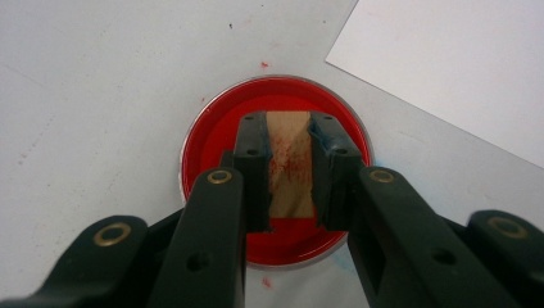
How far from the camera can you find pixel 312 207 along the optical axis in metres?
0.103

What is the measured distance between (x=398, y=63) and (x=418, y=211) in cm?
8.8

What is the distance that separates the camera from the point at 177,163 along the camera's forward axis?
130mm

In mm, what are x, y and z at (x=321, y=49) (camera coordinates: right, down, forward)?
(24, -51, 134)

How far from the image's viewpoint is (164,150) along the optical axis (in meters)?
0.132

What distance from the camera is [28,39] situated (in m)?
0.148

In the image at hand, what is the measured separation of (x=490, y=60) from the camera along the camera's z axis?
126mm

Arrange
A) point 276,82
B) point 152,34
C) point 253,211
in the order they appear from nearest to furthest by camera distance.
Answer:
1. point 253,211
2. point 276,82
3. point 152,34

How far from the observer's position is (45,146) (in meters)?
0.136

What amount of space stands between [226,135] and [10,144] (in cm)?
11.3

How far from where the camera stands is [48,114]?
0.139 meters

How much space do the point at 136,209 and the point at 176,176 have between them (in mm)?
24

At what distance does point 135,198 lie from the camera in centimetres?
12.9

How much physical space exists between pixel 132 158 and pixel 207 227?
9.0cm

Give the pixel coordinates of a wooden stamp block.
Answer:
(290, 163)

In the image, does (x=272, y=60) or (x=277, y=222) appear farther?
(x=272, y=60)

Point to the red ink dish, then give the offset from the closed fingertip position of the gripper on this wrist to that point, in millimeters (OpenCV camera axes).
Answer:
(212,135), offset (-30, -3, 10)

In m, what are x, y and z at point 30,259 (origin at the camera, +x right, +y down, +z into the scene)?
(-0.111, 0.048, 0.127)

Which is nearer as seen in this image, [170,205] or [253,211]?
[253,211]
